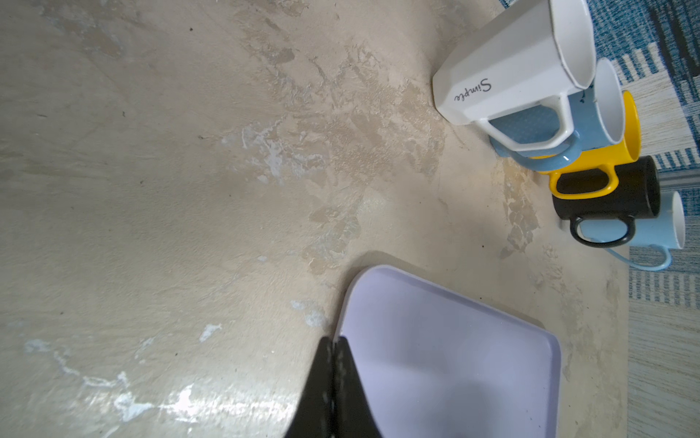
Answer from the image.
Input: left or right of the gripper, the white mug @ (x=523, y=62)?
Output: I'm going with right.
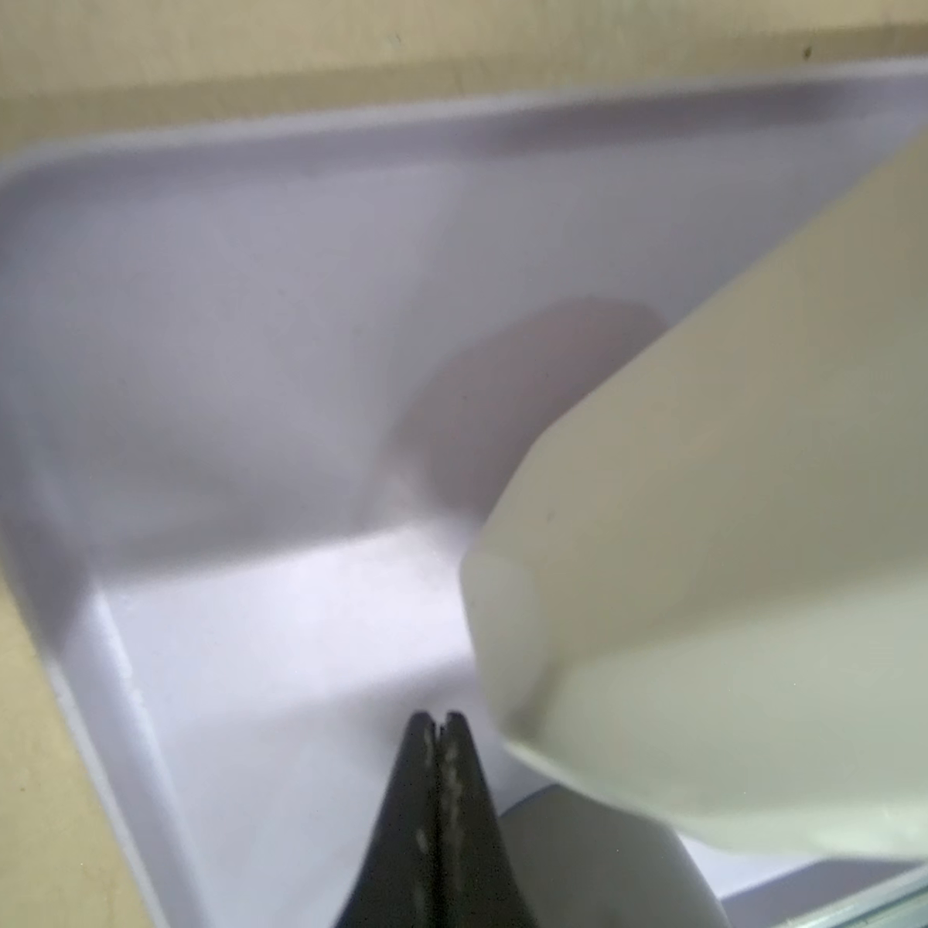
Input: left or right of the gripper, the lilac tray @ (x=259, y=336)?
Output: I'm going with left.
